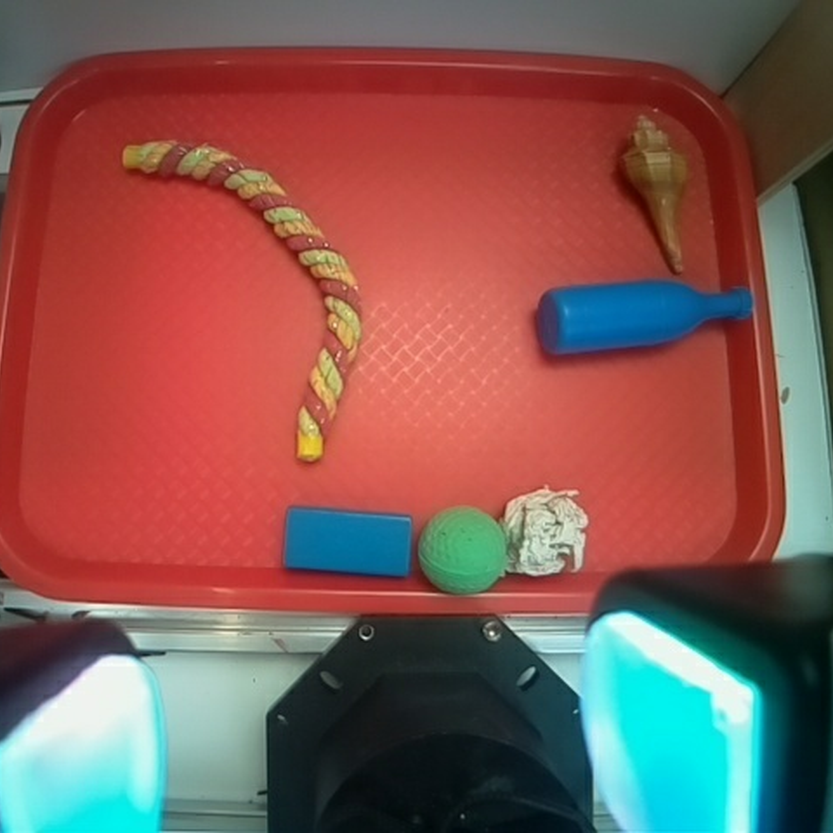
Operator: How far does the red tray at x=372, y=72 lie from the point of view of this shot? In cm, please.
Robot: 31.1 cm
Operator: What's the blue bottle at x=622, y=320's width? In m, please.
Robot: 0.033 m
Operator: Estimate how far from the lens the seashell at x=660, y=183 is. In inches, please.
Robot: 11.7 in
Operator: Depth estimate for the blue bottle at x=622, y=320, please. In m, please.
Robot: 0.283 m
